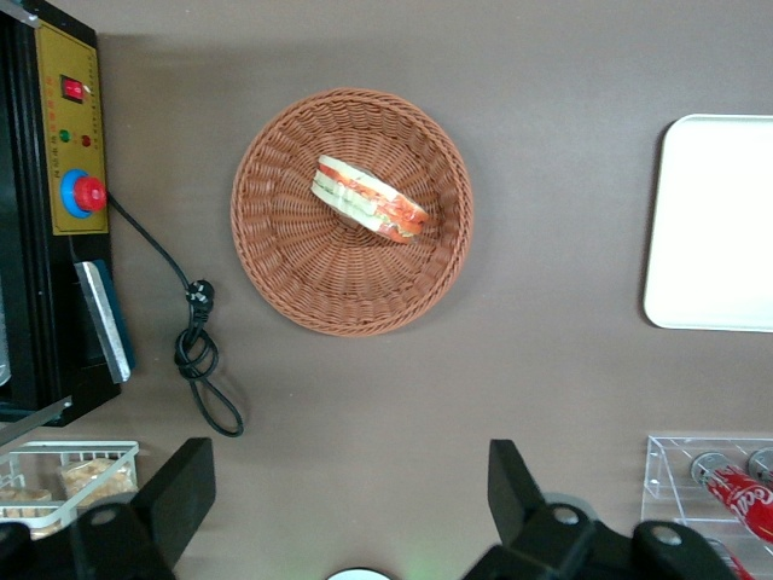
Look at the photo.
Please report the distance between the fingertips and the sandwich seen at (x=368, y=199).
0.364 m
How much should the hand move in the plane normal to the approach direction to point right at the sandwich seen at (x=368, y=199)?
left by 0.008 m; up by 0.097 m
